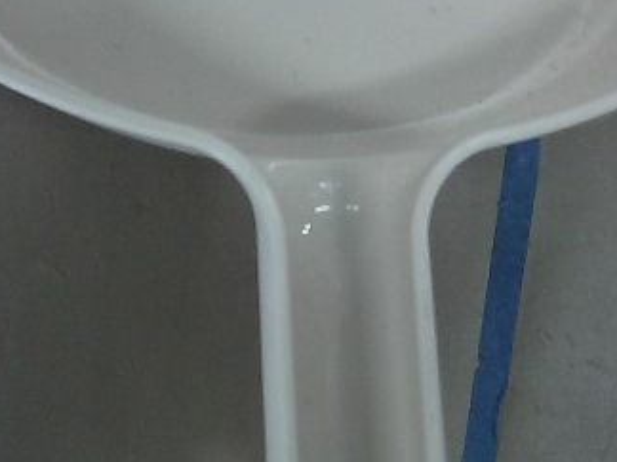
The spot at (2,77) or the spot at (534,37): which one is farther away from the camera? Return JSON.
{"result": "spot at (534,37)"}
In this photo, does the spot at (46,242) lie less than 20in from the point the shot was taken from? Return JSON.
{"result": true}
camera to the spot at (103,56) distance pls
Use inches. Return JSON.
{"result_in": 8.2}
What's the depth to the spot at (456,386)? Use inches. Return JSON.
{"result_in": 9.8}
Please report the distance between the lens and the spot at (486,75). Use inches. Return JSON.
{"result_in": 8.7}
